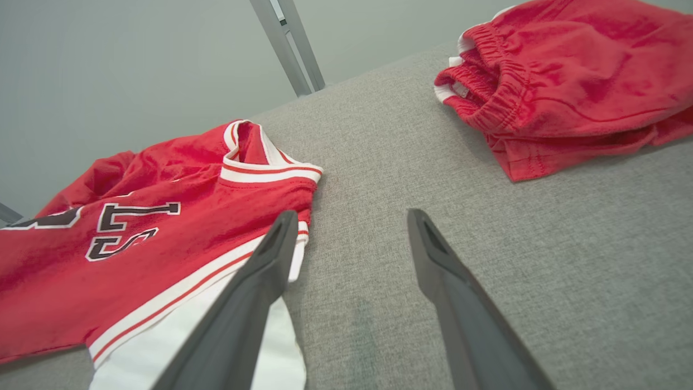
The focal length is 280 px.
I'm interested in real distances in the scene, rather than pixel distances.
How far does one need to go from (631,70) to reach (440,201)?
0.133 m

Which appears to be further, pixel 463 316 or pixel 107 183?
pixel 107 183

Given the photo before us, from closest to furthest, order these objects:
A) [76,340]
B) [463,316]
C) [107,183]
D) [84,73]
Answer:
[463,316] → [76,340] → [107,183] → [84,73]

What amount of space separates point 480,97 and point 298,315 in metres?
0.185

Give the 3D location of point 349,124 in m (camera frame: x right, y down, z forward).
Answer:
(0.002, -0.068, 0.269)

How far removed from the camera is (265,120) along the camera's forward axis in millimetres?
353

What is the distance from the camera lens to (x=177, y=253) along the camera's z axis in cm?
19.3

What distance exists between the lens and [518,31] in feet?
0.679

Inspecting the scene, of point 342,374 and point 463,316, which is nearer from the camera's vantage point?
point 463,316

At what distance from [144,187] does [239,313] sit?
27.3 centimetres

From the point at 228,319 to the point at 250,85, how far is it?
683 mm

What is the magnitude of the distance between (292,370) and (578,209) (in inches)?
6.81

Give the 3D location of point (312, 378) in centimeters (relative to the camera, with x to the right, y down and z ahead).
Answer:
(-1.7, 9.1, 13.4)

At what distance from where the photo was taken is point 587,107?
146mm

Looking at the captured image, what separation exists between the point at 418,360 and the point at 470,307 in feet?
0.255

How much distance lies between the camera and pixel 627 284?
0.399 feet

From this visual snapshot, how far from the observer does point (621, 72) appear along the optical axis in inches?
6.05

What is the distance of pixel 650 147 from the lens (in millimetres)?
160

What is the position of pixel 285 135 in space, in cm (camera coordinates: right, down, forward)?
(-6.5, -6.4, 29.6)

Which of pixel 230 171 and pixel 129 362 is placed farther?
pixel 230 171

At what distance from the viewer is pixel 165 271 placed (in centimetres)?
19.1

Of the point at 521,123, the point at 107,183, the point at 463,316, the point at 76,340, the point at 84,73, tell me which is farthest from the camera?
the point at 84,73

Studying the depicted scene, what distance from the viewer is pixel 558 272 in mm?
133
